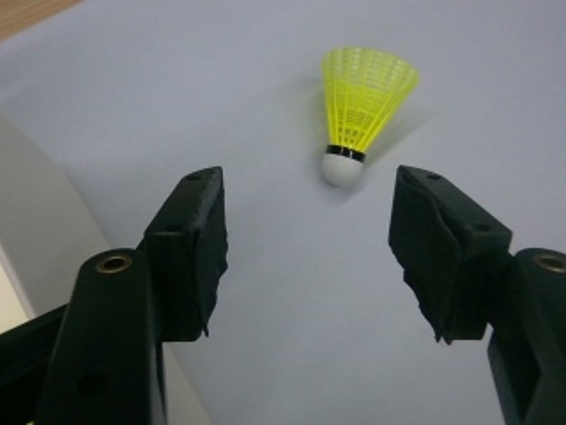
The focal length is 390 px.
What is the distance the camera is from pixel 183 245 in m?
0.078

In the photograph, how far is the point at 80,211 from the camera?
22.0 cm

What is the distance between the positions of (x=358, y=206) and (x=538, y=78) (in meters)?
0.188

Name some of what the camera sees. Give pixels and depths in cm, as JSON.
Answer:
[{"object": "shuttlecock", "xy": [359, 110], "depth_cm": 23.9}]

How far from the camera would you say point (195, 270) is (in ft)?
0.262

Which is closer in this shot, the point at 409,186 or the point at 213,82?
the point at 409,186

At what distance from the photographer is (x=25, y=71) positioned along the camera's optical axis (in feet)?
0.894

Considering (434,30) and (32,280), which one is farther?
(434,30)

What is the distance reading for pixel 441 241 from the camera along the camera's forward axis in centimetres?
8.4

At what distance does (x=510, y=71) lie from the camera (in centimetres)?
30.4

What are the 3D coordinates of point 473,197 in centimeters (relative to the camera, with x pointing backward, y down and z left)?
(-27.3, -1.1, -13.6)

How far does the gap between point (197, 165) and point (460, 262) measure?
0.699 ft

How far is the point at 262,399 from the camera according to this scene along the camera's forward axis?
0.751 feet

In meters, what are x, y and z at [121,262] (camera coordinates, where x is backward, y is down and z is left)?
(-0.077, 0.010, 0.032)

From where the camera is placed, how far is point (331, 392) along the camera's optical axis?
233 millimetres

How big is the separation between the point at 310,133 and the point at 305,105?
0.075 ft

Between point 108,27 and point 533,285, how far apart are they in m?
0.319

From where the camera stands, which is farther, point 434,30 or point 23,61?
point 434,30
